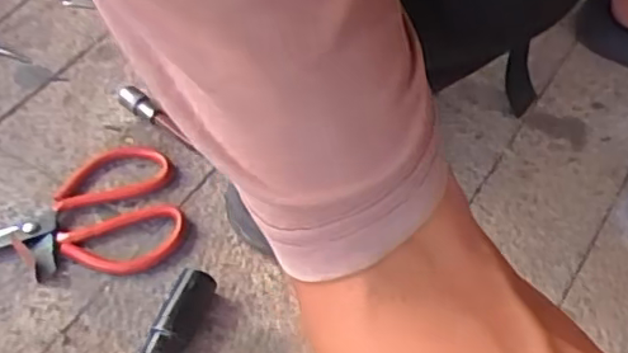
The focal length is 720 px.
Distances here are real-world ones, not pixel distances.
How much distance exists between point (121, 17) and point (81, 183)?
0.392 meters

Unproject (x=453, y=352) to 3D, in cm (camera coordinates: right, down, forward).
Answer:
(4.5, 5.7, 22.8)

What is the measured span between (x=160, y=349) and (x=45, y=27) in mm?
400

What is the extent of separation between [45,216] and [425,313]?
17.32 inches

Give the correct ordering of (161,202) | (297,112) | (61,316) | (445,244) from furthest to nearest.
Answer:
(161,202), (61,316), (445,244), (297,112)

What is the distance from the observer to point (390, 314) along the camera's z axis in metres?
0.235

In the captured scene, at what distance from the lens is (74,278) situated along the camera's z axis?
1.813ft

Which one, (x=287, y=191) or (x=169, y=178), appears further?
(x=169, y=178)

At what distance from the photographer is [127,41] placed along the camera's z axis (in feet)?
0.846

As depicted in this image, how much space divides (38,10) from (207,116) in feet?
1.948

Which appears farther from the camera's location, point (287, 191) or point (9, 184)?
point (9, 184)

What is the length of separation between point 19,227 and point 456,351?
449 millimetres

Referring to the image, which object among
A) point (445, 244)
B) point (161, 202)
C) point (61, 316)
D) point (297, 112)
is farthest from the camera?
point (161, 202)

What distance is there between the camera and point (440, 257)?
24.9cm

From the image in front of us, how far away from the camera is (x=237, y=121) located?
9.21 inches

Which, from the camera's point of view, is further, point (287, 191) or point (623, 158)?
point (623, 158)

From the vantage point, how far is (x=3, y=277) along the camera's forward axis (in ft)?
1.837

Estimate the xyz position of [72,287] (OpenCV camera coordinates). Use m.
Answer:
(-0.179, 0.083, 0.549)

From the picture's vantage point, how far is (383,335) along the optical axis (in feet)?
0.767

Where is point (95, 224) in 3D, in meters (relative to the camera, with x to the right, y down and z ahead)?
(-0.173, 0.039, 0.589)

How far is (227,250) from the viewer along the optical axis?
22.24 inches

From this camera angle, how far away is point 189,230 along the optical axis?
577 millimetres

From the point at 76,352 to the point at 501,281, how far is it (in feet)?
1.210
